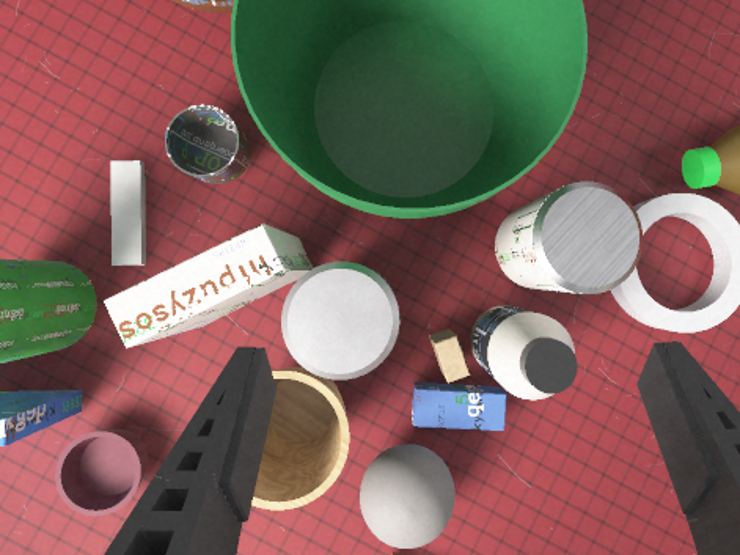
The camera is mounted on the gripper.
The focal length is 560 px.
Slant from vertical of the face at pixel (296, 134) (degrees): 15
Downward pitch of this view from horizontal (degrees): 88
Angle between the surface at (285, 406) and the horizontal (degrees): 0
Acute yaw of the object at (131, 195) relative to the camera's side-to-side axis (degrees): 87
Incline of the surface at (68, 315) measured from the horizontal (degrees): 90
